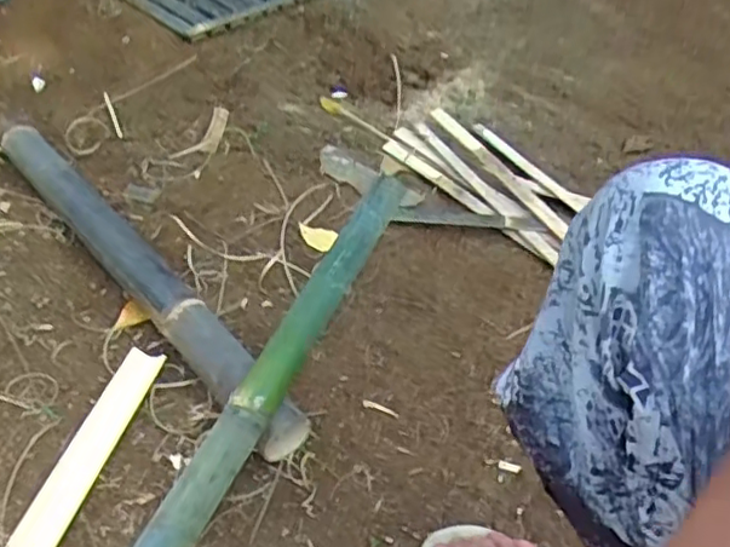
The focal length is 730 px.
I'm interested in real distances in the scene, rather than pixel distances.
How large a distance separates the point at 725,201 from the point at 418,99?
3.276 ft

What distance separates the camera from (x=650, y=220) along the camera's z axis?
445 millimetres

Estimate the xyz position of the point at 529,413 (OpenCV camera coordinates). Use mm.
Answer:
(136, 115, 602)

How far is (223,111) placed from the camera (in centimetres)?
133.8

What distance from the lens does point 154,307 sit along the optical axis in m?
0.927

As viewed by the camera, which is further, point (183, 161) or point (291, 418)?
point (183, 161)

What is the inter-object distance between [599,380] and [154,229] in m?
0.754

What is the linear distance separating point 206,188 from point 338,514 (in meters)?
0.594

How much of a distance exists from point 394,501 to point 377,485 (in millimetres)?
26

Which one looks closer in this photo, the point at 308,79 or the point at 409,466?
the point at 409,466

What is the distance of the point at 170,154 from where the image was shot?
1.226 metres

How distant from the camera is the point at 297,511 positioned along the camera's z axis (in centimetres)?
79.0

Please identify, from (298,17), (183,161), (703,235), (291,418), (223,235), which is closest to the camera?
(703,235)

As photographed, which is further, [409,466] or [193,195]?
[193,195]

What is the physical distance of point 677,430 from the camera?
437 millimetres

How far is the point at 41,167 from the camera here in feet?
3.608

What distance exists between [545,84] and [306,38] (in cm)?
53.7

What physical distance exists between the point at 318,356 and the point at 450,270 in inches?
9.51

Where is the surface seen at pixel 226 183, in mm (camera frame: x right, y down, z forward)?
(-222, -145, 1187)

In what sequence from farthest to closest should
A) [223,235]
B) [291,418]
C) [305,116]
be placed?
[305,116]
[223,235]
[291,418]

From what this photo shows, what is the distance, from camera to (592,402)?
50.4 centimetres

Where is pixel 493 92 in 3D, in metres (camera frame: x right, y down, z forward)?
(0.256, -0.361, 1.463)

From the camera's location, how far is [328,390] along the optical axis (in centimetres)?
90.1
